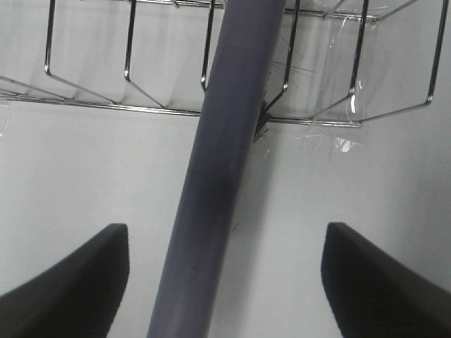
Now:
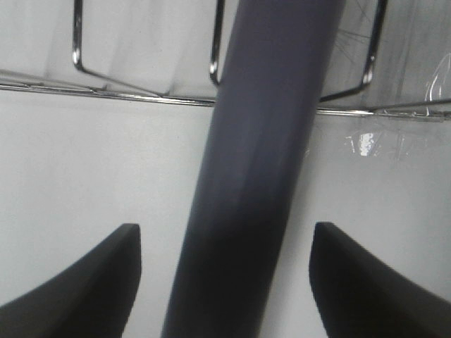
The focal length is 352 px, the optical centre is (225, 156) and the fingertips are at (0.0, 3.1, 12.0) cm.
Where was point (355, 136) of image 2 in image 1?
[301, 138]
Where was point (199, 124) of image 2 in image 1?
[190, 129]
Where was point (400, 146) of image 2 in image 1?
[333, 145]
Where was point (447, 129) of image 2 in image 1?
[363, 133]
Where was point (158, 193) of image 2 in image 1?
[158, 182]
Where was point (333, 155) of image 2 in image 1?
[287, 152]
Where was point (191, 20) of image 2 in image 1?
[185, 55]
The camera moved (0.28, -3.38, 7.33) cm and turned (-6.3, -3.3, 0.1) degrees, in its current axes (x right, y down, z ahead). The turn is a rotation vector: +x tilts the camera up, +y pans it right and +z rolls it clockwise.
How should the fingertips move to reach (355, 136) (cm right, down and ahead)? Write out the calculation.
In image 1: (301, 138)
Lens distortion: small
With the camera's turn undone = (301, 138) rotated by (6.3, 3.3, -0.1) degrees = (324, 98)
Disparity in y = 98 − 136 = -38 px
Pixels from centre = 98 − 156 = -58 px
Depth = (focal length × move down − pixels from centre × move ahead) ÷ disparity = (352 × (-3.38) − (-58) × 7.33) ÷ (-38) = (-1189.76 − (-425.14)) ÷ (-38) = -764.62 ÷ (-38) = 20.1 cm
Right of the camera = (x − centre x) × depth ÷ focal length = (355 − 225) × 20.1 ÷ 352 = 7.4 cm
Down from the camera = (y − centre y) × depth ÷ focal length = (136 − 156) × 20.1 ÷ 352 = -1.1 cm
Offset = (right, down, depth) − fingertips = (7.4, -1.1, 20.1) − (0.0, 3.1, 12.0) = (7.4, -4.2, 8.1) cm
Between the fingers? no
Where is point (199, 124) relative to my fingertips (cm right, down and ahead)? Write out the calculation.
In image 1: (190, 129)
Lens distortion: small
With the camera's turn undone = (190, 129) rotated by (6.3, 3.3, -0.1) degrees = (210, 90)
Disparity in y = 90 − 124 = -34 px
Pixels from centre = 90 − 156 = -66 px
Depth = (focal length × move down − pixels from centre × move ahead) ÷ disparity = (352 × (-3.38) − (-66) × 7.33) ÷ (-34) = (-1189.76 − (-483.78)) ÷ (-34) = -705.98 ÷ (-34) = 20.8 cm
Right of the camera = (x − centre x) × depth ÷ focal length = (199 − 225) × 20.8 ÷ 352 = -1.5 cm
Down from the camera = (y − centre y) × depth ÷ focal length = (124 − 156) × 20.8 ÷ 352 = -1.9 cm
Offset = (right, down, depth) − fingertips = (-1.5, -1.9, 20.8) − (0.0, 3.1, 12.0) = (-1.5, -5.0, 8.8) cm
Between the fingers? no
